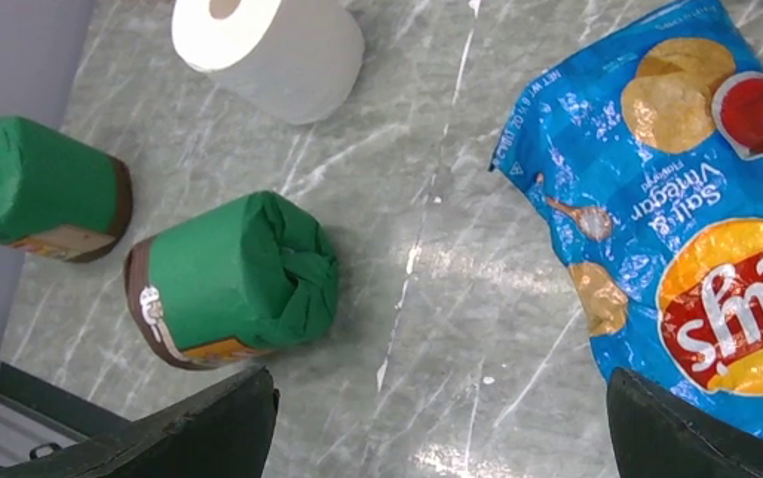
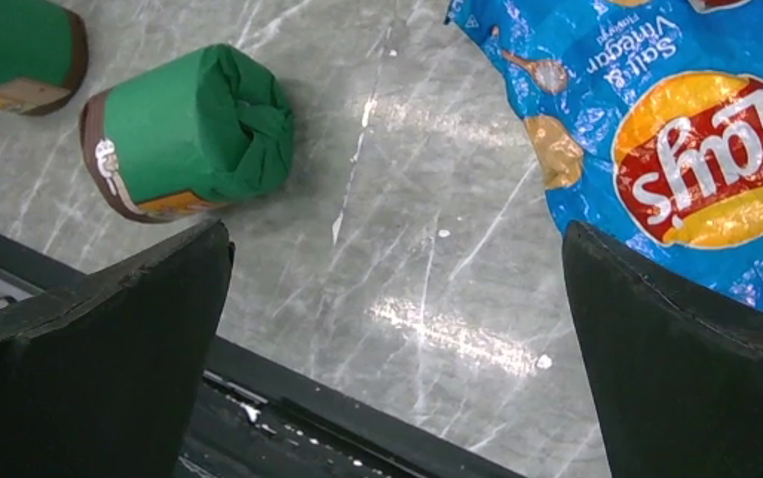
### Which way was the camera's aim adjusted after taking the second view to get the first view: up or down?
up

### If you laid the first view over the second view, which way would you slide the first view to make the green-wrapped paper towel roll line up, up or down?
up

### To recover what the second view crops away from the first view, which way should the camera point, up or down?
up

